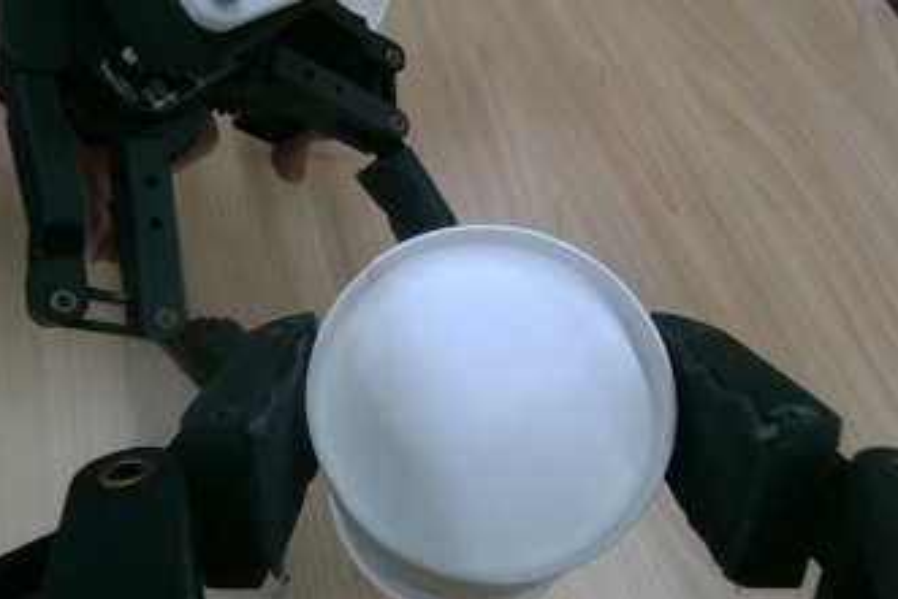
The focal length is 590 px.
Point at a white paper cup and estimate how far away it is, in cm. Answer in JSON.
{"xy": [492, 380], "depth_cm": 8.5}
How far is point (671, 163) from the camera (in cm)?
32.2
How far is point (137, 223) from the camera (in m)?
0.141
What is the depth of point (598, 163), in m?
0.322
